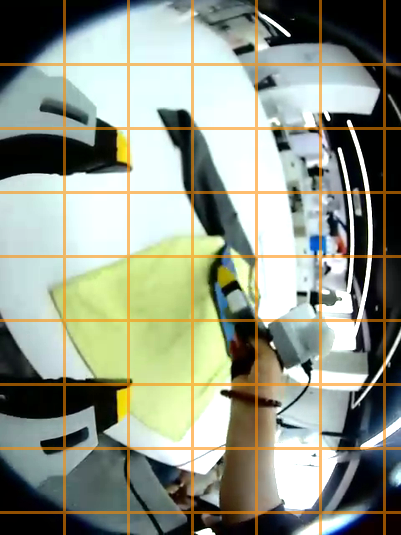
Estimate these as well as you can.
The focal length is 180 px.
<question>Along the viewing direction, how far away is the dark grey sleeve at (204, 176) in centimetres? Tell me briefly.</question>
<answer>Roughly 28.7 cm.</answer>
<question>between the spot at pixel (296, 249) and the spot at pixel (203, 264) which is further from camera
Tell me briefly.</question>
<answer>The spot at pixel (296, 249) is the more distant one.</answer>
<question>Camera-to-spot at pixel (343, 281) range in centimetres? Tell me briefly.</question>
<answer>Its depth is about 495.2 cm.</answer>
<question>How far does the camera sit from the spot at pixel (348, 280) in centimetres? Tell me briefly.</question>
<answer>503.8 cm.</answer>
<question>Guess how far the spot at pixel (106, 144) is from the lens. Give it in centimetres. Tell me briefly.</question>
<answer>That's 6.5 cm.</answer>
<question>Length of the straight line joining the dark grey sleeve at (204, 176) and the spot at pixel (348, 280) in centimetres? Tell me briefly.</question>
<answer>Straight line: 718.9 cm.</answer>
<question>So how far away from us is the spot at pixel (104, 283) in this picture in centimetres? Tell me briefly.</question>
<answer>Around 17.2 cm.</answer>
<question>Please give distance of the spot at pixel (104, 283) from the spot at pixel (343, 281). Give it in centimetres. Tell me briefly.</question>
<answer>Just about 702.9 cm.</answer>
